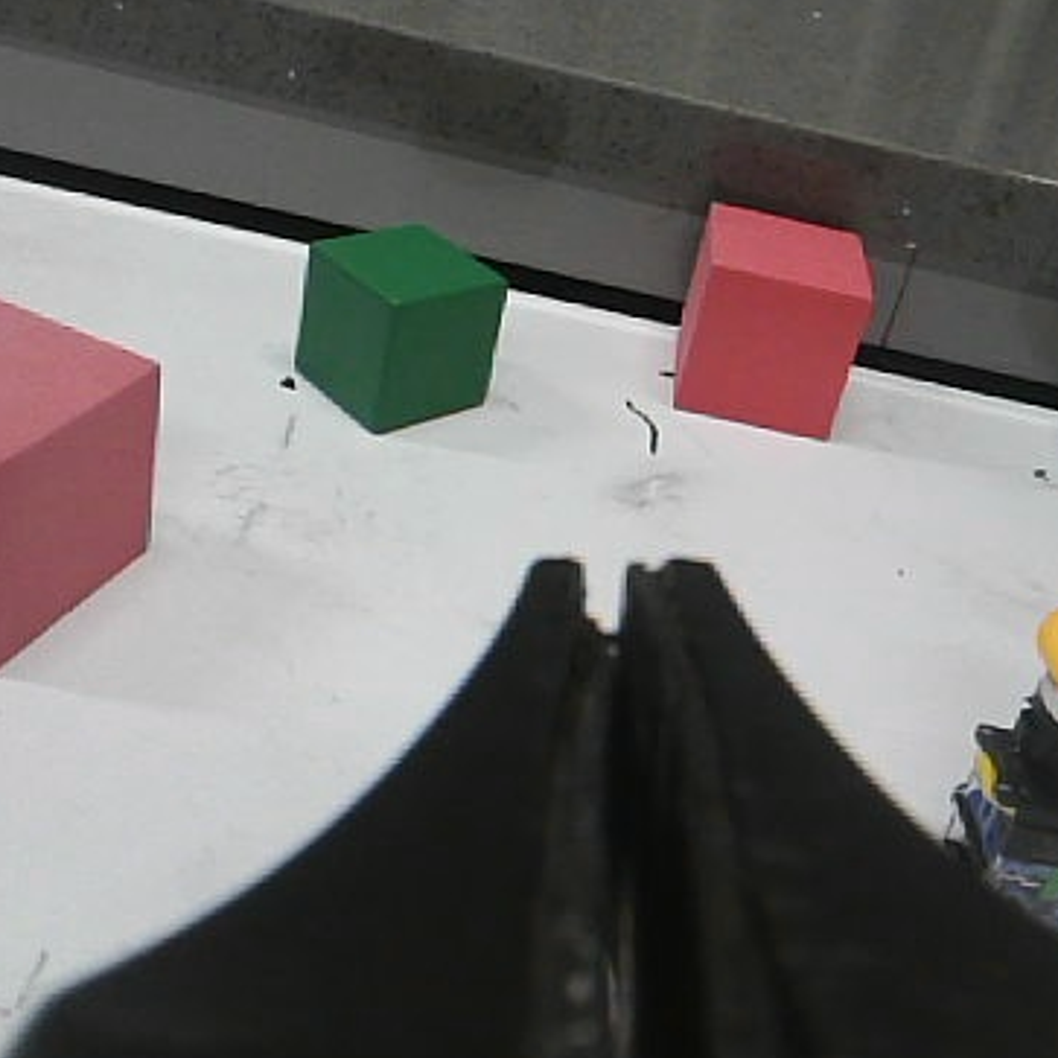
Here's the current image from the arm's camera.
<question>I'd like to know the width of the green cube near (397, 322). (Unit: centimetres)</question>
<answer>~6.4cm</answer>
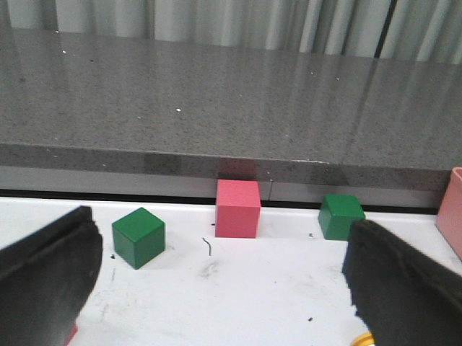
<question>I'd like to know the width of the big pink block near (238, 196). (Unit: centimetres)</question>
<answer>~6.0cm</answer>
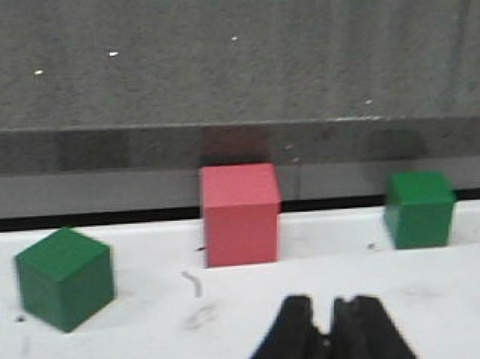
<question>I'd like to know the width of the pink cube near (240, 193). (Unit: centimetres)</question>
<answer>~5.8cm</answer>
